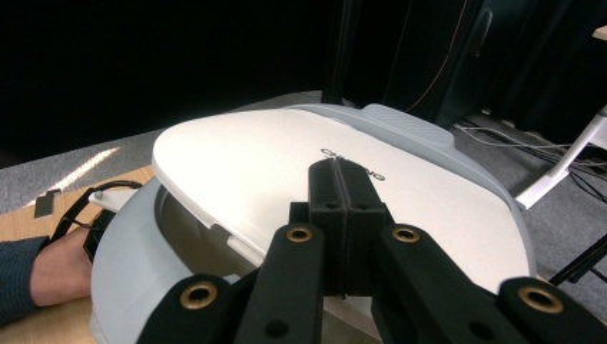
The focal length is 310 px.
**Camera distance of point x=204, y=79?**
1400 millimetres

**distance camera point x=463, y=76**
1511 millimetres

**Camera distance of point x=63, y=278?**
314 millimetres

